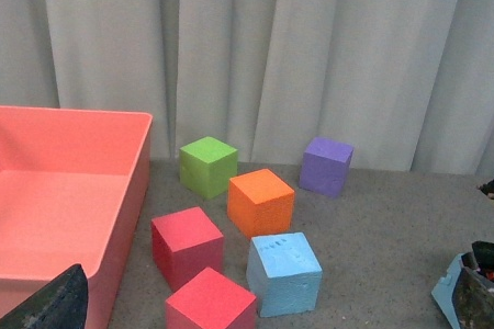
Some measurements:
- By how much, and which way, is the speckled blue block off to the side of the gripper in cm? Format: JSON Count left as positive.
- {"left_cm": -4.6}
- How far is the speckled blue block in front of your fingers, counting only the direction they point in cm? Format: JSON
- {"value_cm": 24.9}
